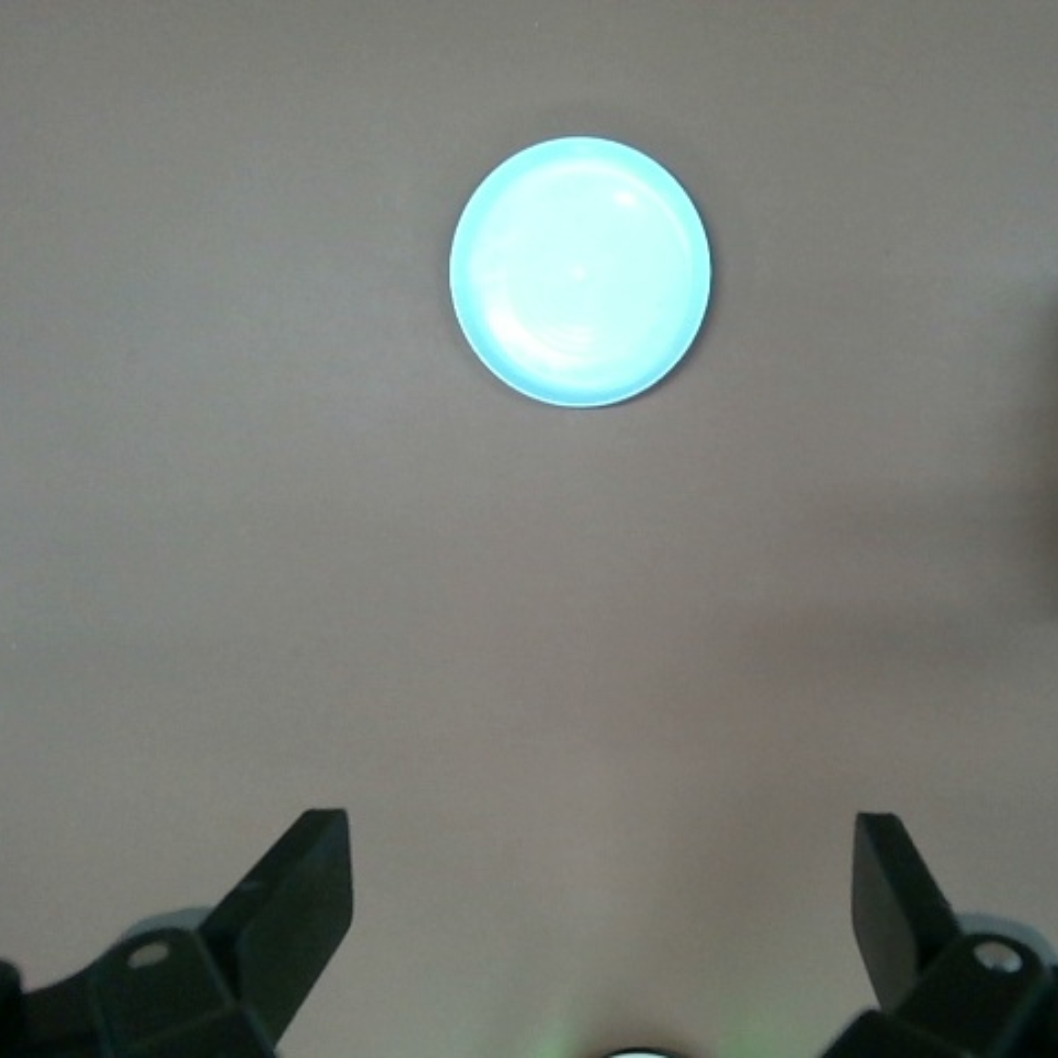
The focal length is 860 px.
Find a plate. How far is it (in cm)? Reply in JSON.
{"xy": [583, 258], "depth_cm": 61.3}
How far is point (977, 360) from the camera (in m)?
0.620
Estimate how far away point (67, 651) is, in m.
0.677
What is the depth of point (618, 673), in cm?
66.5
